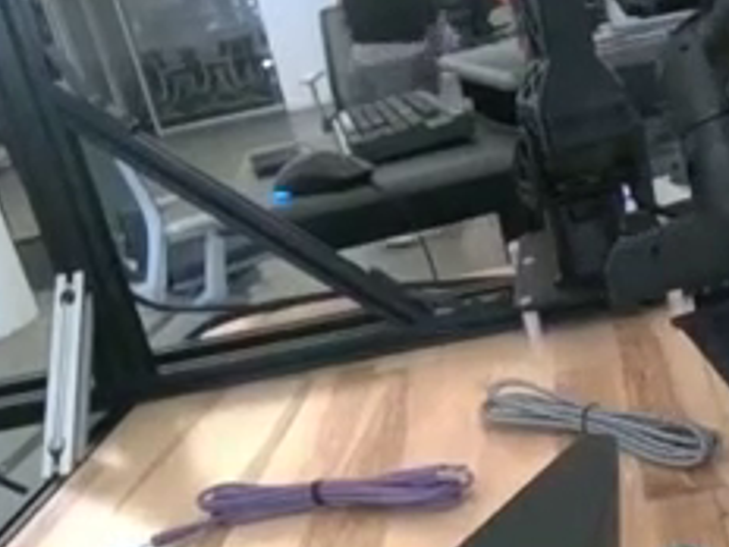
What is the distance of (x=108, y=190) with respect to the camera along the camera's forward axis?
93.4 centimetres

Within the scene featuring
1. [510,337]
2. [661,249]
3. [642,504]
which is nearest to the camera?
[661,249]

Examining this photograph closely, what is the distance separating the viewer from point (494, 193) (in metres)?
1.134

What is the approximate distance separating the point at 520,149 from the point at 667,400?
9.56 inches

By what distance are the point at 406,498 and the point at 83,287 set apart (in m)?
0.356

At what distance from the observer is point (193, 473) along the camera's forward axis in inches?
26.54

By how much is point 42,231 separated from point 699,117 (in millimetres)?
513

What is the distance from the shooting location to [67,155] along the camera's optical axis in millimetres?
797

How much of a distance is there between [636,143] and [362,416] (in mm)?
261

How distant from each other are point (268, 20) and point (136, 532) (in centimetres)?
422.0

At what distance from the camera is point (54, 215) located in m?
0.801

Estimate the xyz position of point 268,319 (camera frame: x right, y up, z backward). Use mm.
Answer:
(-77, -41, -956)

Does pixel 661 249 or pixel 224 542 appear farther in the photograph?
pixel 224 542

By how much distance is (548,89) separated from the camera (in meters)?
0.687

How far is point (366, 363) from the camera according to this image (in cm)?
79.1

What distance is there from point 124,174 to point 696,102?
0.619 meters

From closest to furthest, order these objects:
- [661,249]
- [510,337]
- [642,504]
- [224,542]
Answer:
[661,249] < [642,504] < [224,542] < [510,337]

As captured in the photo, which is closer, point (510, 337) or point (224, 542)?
point (224, 542)

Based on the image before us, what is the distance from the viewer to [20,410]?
2.803 ft

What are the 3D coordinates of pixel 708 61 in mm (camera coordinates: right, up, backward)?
(150, 94, -438)

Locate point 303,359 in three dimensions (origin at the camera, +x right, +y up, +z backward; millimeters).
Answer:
(-41, -66, -810)

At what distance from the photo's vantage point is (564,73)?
0.685m
